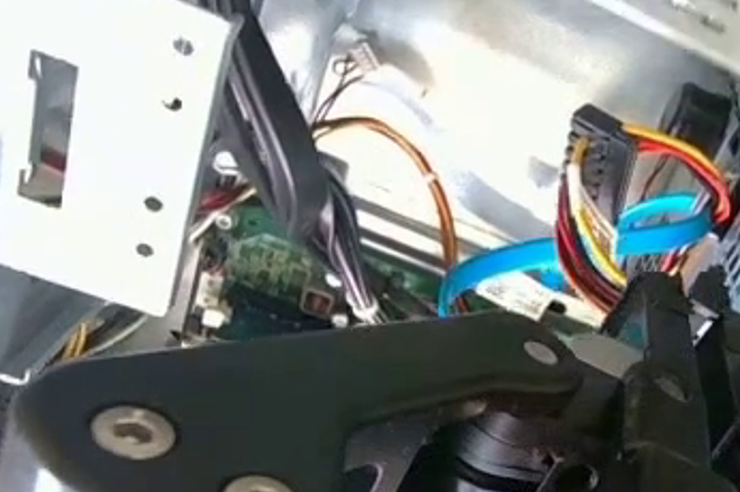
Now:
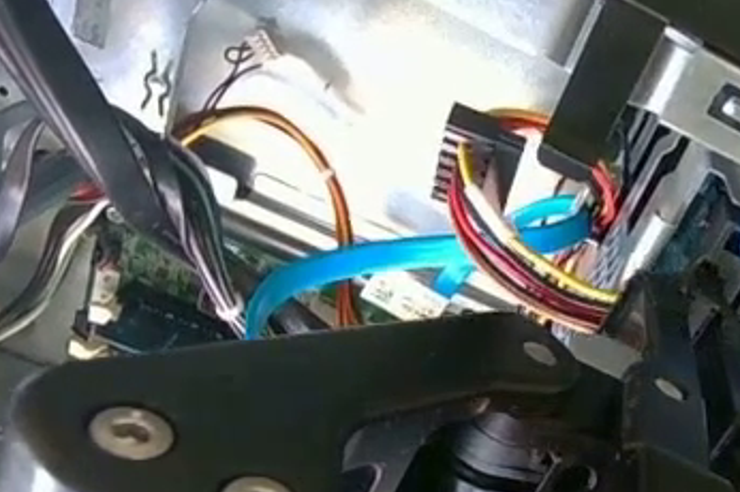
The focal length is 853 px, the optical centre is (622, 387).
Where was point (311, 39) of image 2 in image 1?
[406, 49]
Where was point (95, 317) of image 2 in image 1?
[208, 320]
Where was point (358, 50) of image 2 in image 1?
[449, 58]
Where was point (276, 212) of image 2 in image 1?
[372, 214]
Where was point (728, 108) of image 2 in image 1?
out of view
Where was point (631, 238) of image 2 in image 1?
out of view
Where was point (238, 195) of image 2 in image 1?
hidden
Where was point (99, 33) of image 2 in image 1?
hidden
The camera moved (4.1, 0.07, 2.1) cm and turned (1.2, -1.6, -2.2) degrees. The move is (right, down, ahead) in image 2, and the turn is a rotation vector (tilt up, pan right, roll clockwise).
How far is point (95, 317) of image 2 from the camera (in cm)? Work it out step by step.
Same point in image 1: (208, 320)
Lens distortion: small
Without the rotation = (208, 320) rotated by (-1.2, 1.6, 2.2) degrees = (240, 324)
Shift in x = 240 - 95 = 145 px
Pixels from centre = 240 - 622 = -382 px
Depth = (focal length * move right - pixels from centre * move ahead) / shift = (853 * 4.1 - (-382) * 2.1) / 145 = (3497.3 - (-802.2)) / 145 = 4299.5 / 145 = 29.7 cm
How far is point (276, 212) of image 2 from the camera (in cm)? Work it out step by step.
Same point in image 1: (372, 214)
Lens distortion: small
Without the rotation = (372, 214) rotated by (-1.2, 1.6, 2.2) degrees = (405, 225)
Shift in x = 405 - 276 = 129 px
Pixels from centre = 405 - 622 = -217 px
Depth = (focal length * move right - pixels from centre * move ahead) / shift = (853 * 4.1 - (-217) * 2.1) / 129 = (3497.3 - (-455.7)) / 129 = 3953 / 129 = 30.6 cm
